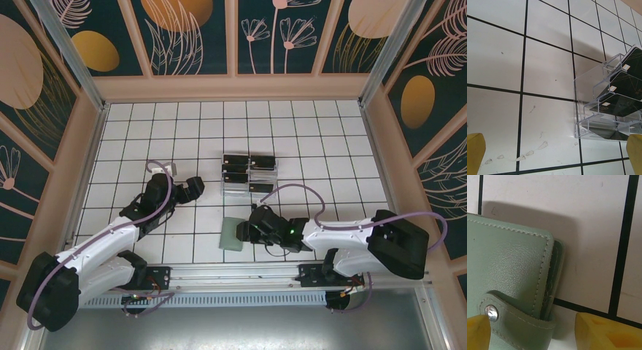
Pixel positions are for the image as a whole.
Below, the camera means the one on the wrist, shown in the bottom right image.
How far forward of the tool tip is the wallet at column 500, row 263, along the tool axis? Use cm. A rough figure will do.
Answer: about 2 cm
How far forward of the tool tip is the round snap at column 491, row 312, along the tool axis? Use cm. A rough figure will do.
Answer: about 1 cm
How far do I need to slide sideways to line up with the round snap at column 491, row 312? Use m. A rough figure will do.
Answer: 0.02 m left
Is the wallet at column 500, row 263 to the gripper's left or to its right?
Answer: left
